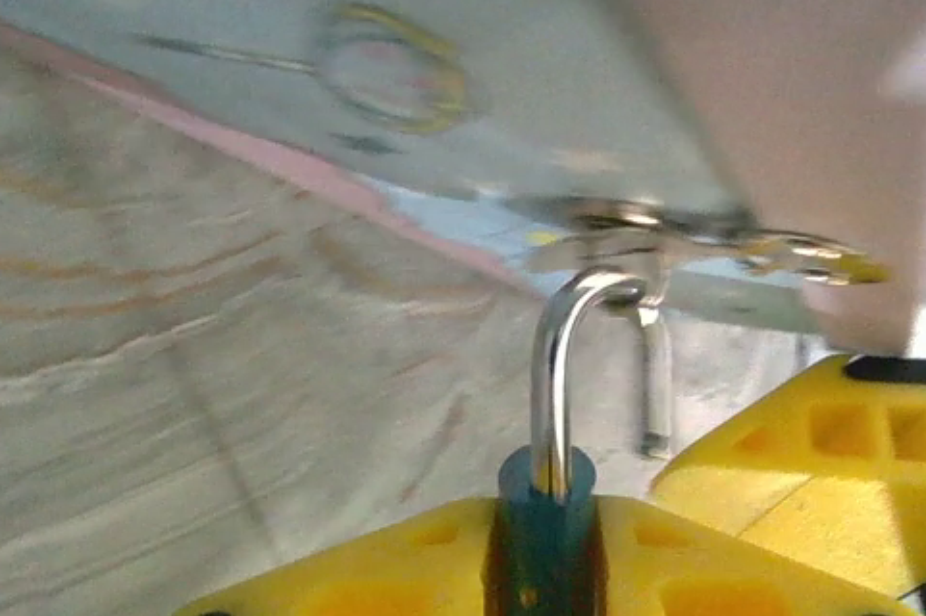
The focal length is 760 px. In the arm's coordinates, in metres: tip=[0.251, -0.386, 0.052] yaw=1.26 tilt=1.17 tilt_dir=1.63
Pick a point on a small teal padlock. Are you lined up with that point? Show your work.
Small teal padlock: pixel (545, 491)
Spot straight below the gripper: (321, 489)
Offset right in the picture ≈ -0.010 m, after correcting for the viewing angle (in raw pixels, the point is right of the landing spot)
Offset up in the picture ≈ 0.011 m
Picture right, in the arm's axes = (cos(yaw), sin(yaw)) = (cos(1.26), sin(1.26)) = (0.306, 0.952)
Picture up, in the arm's axes = (-sin(yaw), cos(yaw)) = (-0.952, 0.306)
Move = offset right * picture right + offset up * picture up = -0.010 * (0.306, 0.952) + 0.011 * (-0.952, 0.306) = (-0.014, -0.006) m
Goal = tip + move = (0.251, -0.386) + (-0.014, -0.006) = (0.237, -0.392) m
Length of the move = sqrt((-0.014)^2 + (-0.006)^2) = 0.015 m
Lined up (within 0.02 m)? 0.015 < 0.02, so yes
